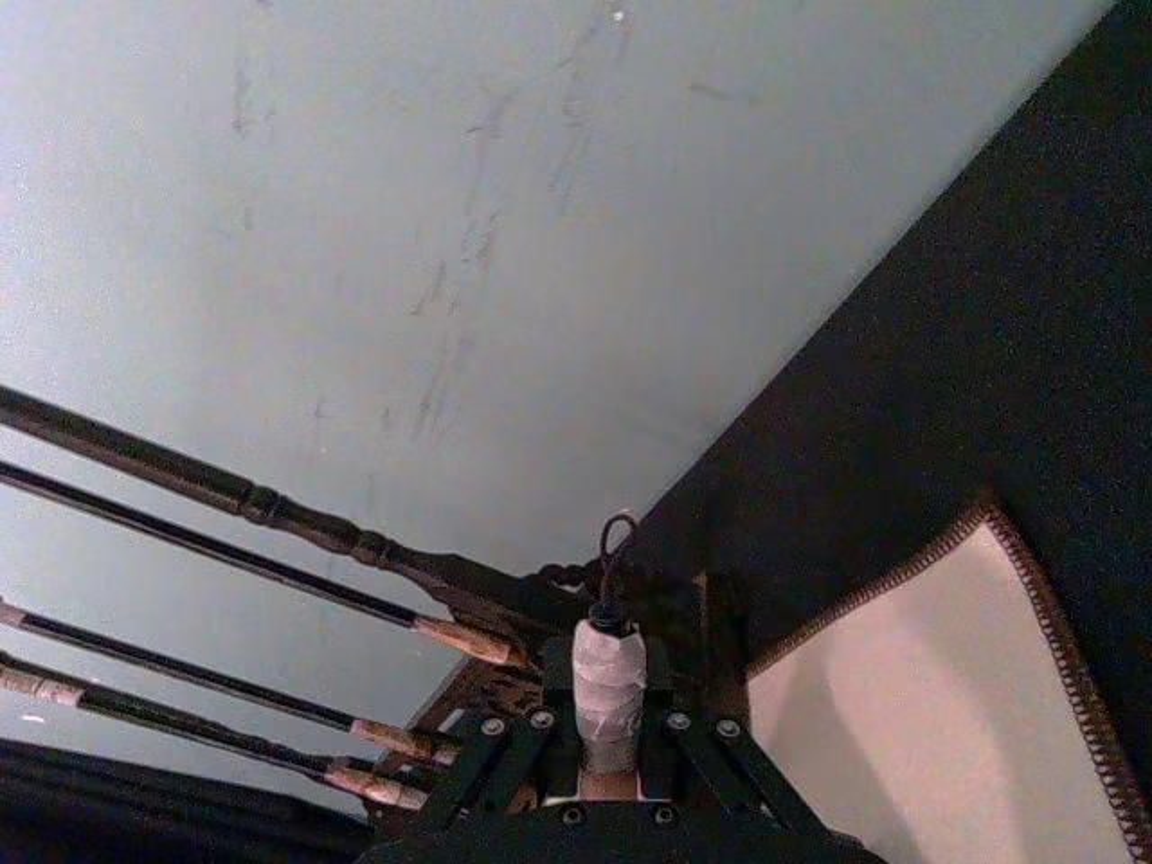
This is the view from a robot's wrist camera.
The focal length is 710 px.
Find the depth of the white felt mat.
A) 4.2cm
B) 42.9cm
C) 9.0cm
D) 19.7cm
D) 19.7cm
